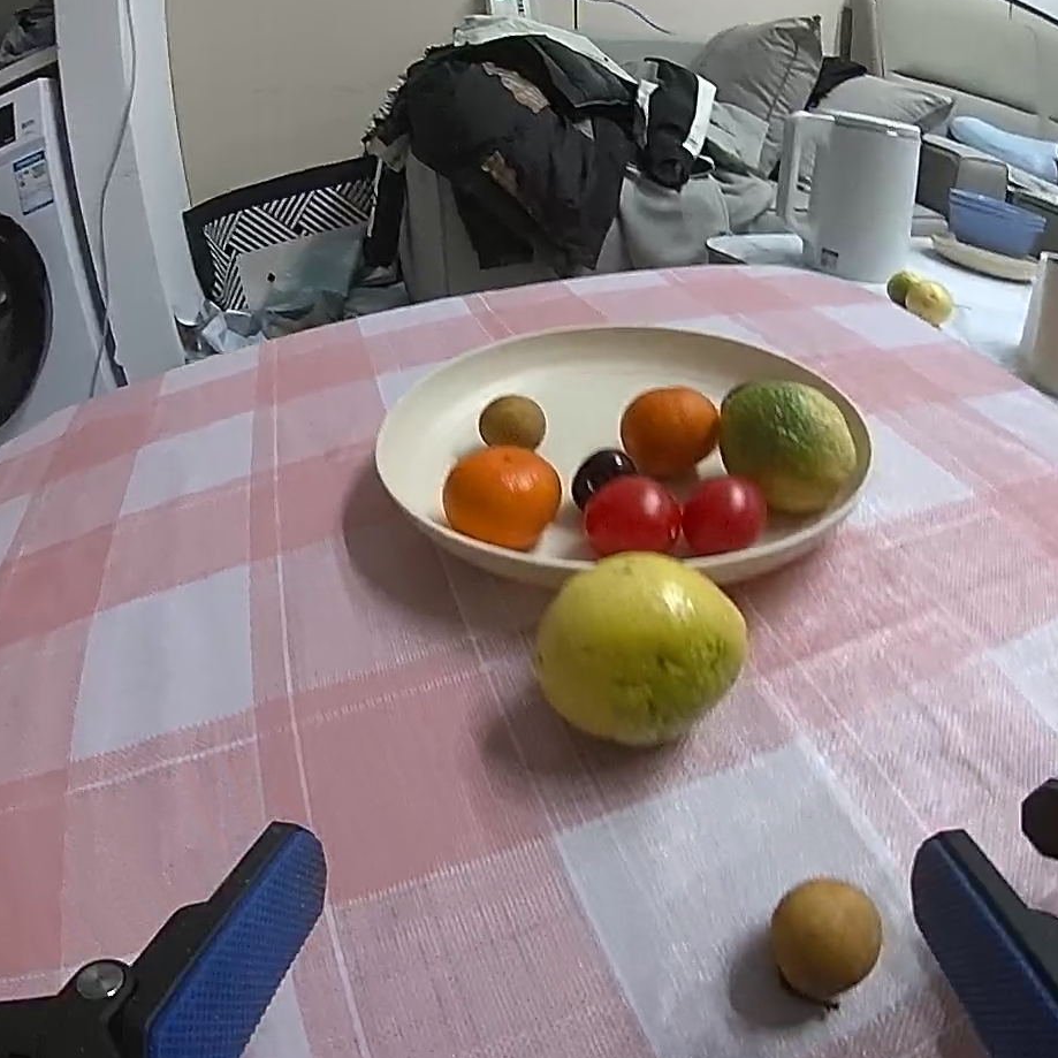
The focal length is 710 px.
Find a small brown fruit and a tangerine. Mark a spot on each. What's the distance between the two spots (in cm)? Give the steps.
Small brown fruit: pixel (824, 929), depth ≈ 15.3 cm
Tangerine: pixel (499, 493), depth ≈ 26.0 cm
Gap in the image plane ≈ 15.4 cm
Depth gap = 26.0 - 15.3 = 10.7 cm
Total distance = √(gap in the image plane² + depth gap²) = √(15.4² + 10.7²) = 18.8 cm
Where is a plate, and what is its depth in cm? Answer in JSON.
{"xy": [581, 379], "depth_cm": 38.7}
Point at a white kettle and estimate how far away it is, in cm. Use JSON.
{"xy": [864, 191], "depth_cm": 85.7}
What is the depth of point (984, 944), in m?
0.084
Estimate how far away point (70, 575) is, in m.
0.282
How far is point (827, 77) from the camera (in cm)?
173.2
